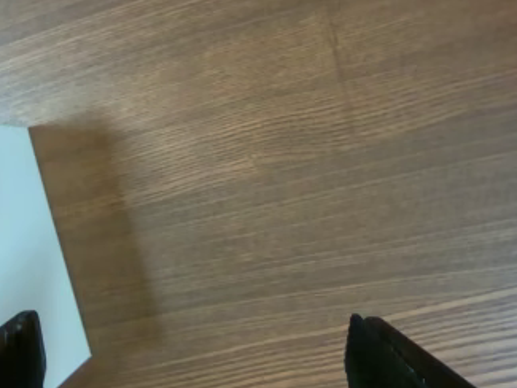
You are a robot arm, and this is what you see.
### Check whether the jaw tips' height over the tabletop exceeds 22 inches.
no

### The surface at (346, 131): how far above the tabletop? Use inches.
0.0

